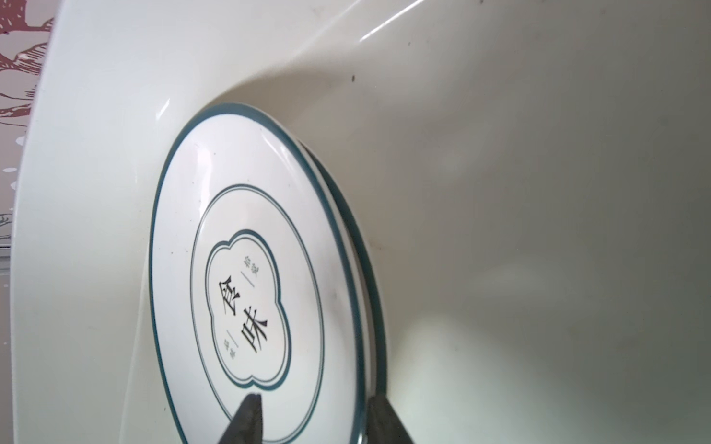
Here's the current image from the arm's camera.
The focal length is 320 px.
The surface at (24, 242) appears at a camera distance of 16 centimetres.
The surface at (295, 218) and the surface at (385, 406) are 7 centimetres apart.
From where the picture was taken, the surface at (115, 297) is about 19 centimetres away.
